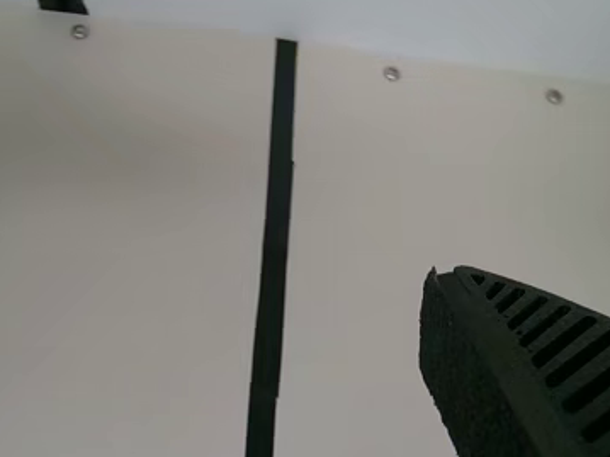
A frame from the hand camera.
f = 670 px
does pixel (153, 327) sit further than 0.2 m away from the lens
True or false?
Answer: true
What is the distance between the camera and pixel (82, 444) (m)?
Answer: 0.402 m
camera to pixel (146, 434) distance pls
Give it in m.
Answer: 0.412 m
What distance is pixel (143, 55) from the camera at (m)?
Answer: 0.527 m
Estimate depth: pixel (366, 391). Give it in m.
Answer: 0.452 m
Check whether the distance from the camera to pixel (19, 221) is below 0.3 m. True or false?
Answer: false
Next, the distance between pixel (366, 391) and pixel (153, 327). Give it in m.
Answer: 0.149 m
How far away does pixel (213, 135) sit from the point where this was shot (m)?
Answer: 0.509 m
